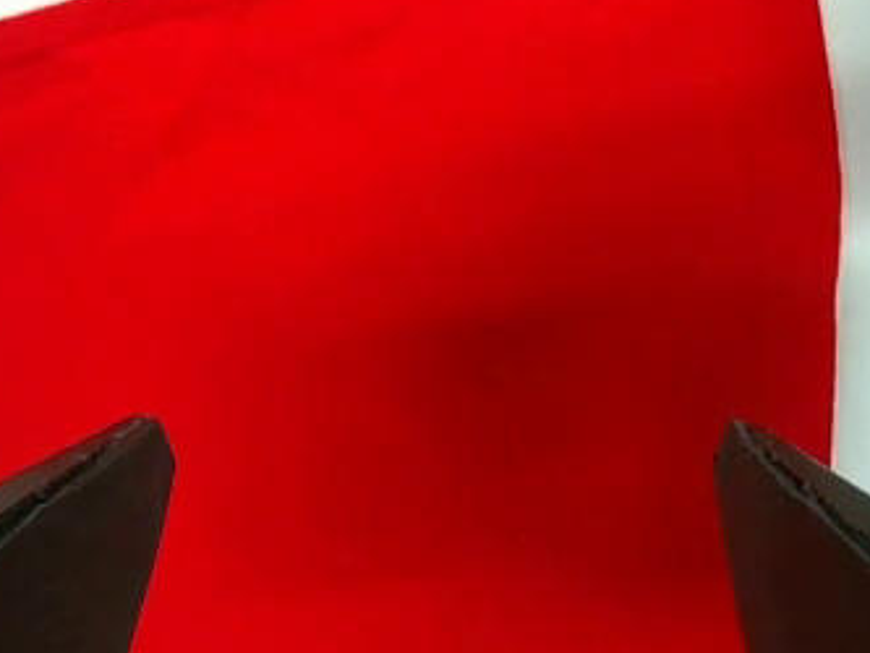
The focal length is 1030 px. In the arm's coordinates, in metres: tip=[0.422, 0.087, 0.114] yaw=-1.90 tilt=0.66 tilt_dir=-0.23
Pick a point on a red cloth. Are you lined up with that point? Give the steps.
Red cloth: pixel (440, 215)
Where the gripper would land, going straight down: (490, 306)
Offset right in the picture: about -0.012 m
Offset up in the picture: about 0.021 m
Picture right, in the arm's axes = (cos(yaw), sin(yaw)) = (cos(-1.90), sin(-1.90)) = (-0.323, -0.946)
Picture up, in the arm's axes = (-sin(yaw), cos(yaw)) = (0.946, -0.323)
Move = offset right * picture right + offset up * picture up = -0.012 * (-0.323, -0.946) + 0.021 * (0.946, -0.323) = (0.024, 0.005) m
New position = tip + move = (0.422, 0.087) + (0.024, 0.005) = (0.446, 0.092) m
Length of the move = sqrt(0.024^2 + 0.005^2) = 0.025 m
Lined up (within 0.02 m)? 0.025 >= 0.02, so no
